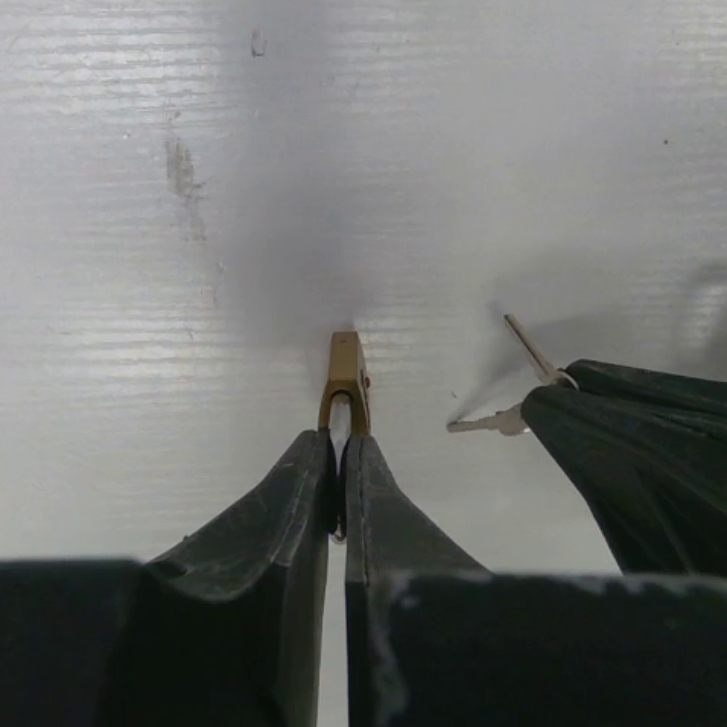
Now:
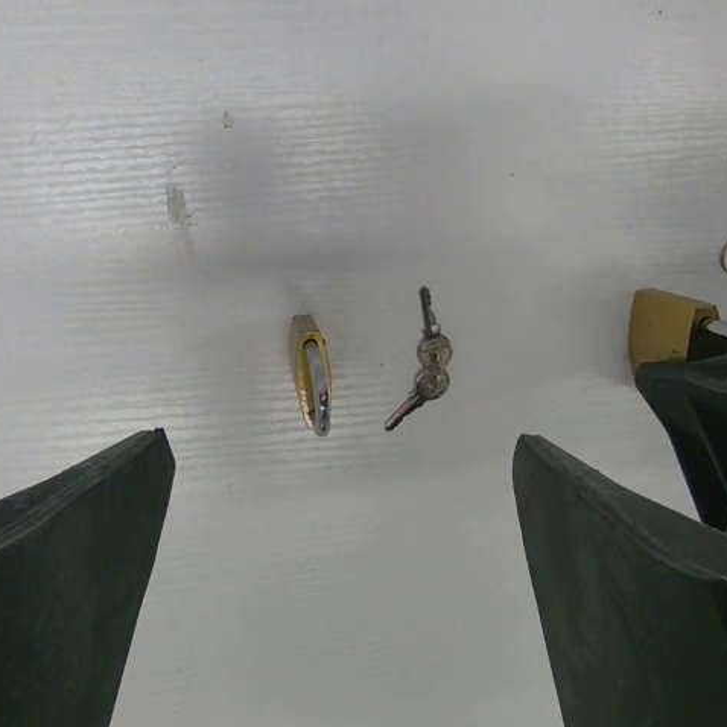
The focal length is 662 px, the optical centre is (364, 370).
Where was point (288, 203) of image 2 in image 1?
[341, 171]
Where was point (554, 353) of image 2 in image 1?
hidden
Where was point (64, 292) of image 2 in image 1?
[24, 287]
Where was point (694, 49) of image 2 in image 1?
out of view
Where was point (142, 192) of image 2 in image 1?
[130, 149]
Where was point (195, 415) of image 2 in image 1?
[203, 449]
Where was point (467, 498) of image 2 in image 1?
[545, 553]
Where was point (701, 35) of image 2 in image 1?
out of view
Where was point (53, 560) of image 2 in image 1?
on the gripper
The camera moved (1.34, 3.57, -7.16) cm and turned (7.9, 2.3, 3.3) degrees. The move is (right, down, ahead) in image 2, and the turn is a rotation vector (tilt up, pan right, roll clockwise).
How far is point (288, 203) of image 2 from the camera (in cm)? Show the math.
Same point in image 1: (341, 171)
Lens distortion: small
Corrected for the turn = (341, 171) rotated by (-7.9, -2.3, -3.3) degrees = (307, 269)
Shift in y = 269 - 203 = 66 px
Pixels from centre = 269 - 370 = -101 px
Depth = (focal length * move down - pixels from centre * move ahead) / shift = (662 * 3.57 - (-101) * (-7.16)) / 66 = (2363.34 - 723.16) / 66 = 1640.18 / 66 = 24.9 cm
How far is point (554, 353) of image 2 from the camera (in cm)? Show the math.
Same point in image 1: hidden, so can't triangulate
Estimated depth: about 28.5 cm
